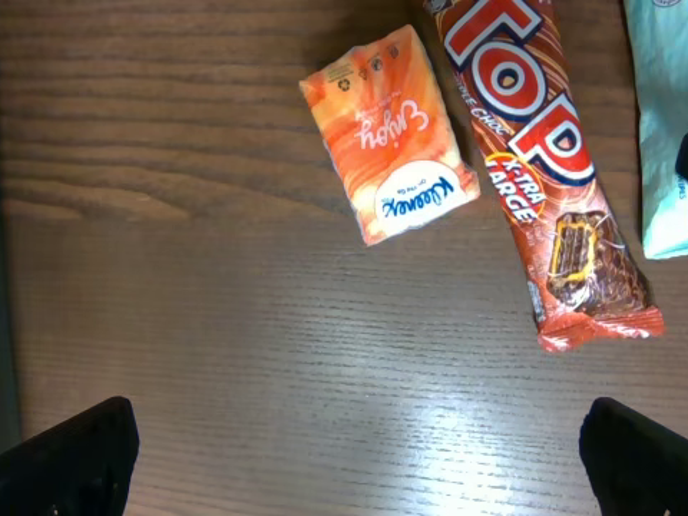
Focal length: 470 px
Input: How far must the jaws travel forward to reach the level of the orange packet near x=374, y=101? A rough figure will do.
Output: About 12 centimeters.
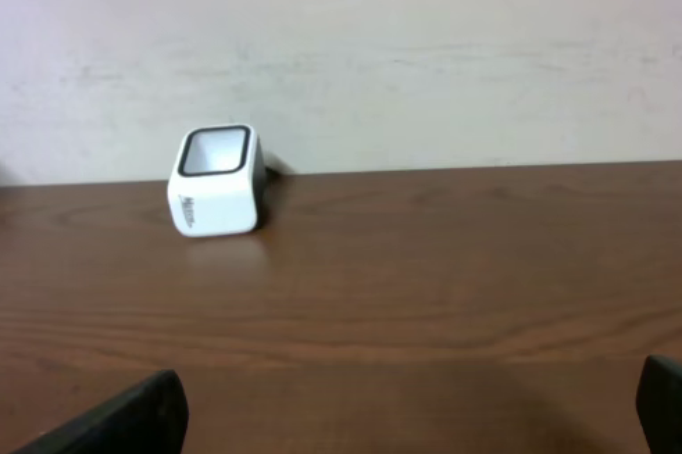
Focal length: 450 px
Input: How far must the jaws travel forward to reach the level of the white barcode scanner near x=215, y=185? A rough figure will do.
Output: About 37 centimeters.
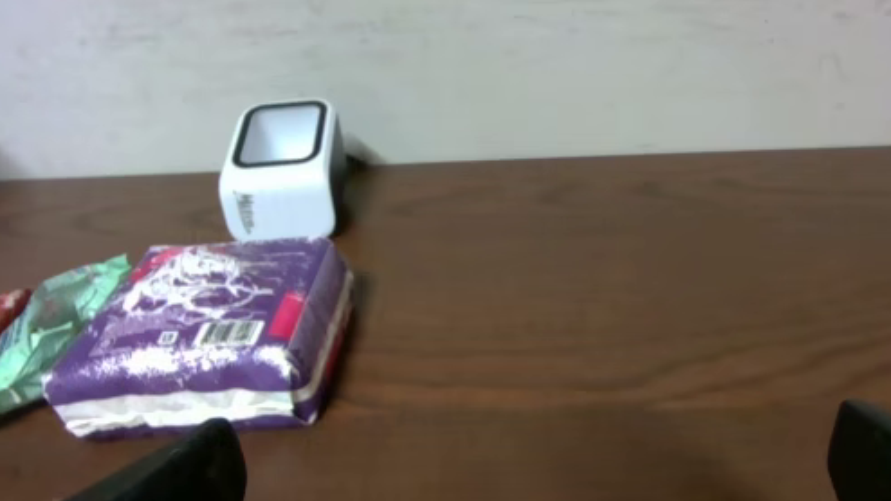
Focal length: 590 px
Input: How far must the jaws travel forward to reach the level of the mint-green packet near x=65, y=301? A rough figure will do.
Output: About 24 centimeters.
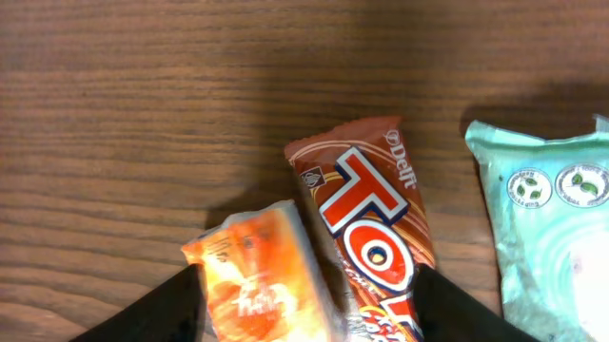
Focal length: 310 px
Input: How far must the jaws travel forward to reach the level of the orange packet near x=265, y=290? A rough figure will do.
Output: About 2 centimeters.
